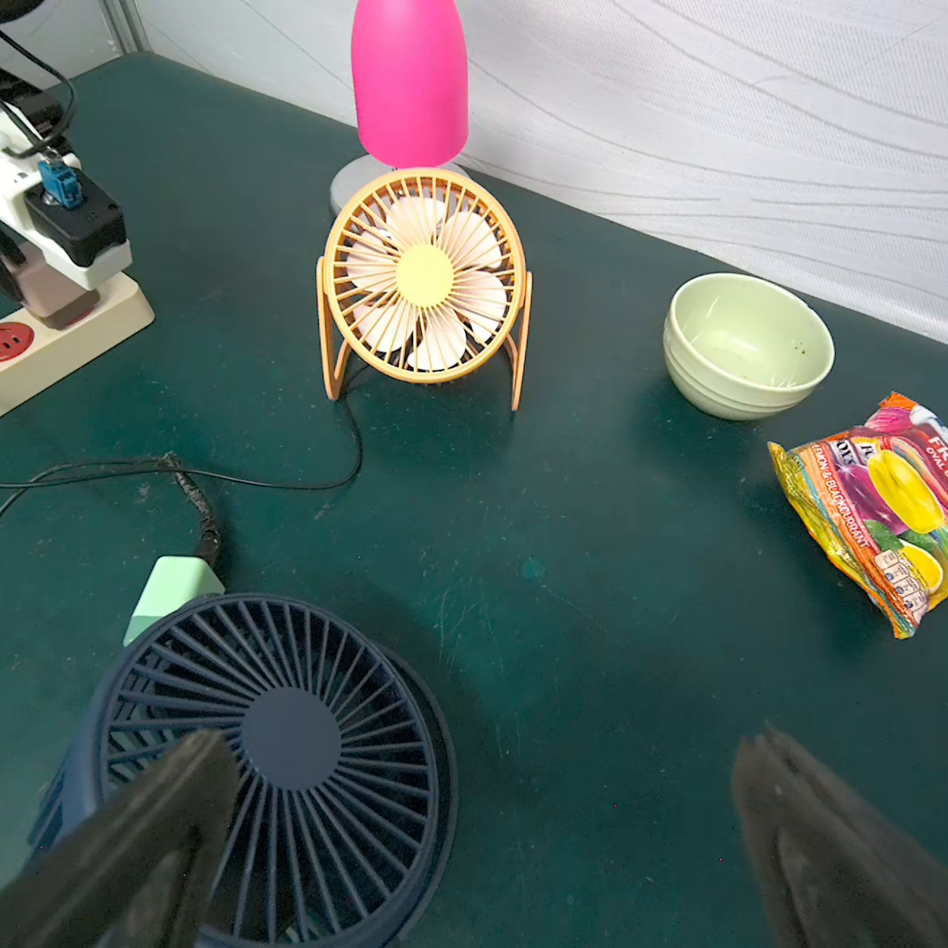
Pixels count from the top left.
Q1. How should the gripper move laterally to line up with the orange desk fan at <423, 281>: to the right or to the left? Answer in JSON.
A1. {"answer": "left"}

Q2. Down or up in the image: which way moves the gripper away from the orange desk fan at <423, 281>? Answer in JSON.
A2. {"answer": "down"}

